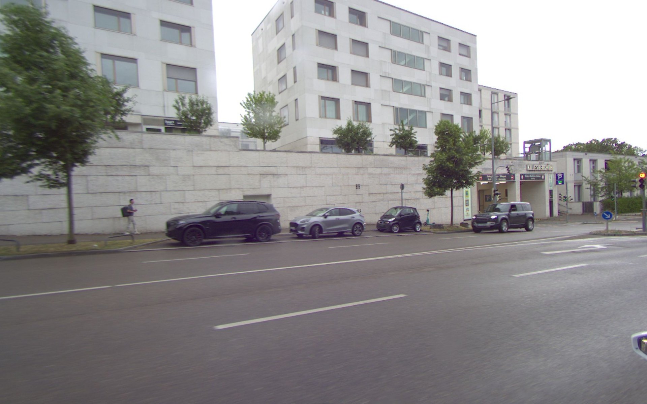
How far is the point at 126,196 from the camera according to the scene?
1820 cm

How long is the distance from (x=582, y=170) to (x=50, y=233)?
6152cm

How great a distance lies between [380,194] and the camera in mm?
28087

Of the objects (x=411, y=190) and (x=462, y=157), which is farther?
(x=411, y=190)

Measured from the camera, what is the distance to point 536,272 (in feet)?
23.5

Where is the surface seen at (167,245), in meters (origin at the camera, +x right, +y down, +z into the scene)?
(-6.00, 1.52, 12.60)

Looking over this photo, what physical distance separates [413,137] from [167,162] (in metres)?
26.5

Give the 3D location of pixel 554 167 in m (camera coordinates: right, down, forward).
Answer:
(32.04, -4.96, 46.62)

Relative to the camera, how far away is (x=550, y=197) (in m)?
43.9

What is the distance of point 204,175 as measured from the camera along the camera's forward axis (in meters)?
20.4

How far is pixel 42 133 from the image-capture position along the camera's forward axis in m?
11.0

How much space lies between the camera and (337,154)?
25.7 meters

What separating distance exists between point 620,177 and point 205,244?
55.4 m

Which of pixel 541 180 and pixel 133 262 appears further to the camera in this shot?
pixel 541 180

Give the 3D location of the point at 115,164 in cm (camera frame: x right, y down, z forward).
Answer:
(-1138, -210, 1794)

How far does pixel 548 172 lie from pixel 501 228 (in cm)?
3042

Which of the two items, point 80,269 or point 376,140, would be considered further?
point 376,140

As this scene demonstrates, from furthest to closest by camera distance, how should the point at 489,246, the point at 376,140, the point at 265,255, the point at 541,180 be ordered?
the point at 541,180 → the point at 376,140 → the point at 489,246 → the point at 265,255

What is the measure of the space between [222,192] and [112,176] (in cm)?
587

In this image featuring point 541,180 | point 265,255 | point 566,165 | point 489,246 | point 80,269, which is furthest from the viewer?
point 566,165

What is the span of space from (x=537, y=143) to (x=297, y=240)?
41.7m

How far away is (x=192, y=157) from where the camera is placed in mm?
20059

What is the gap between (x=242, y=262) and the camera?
27.9 ft
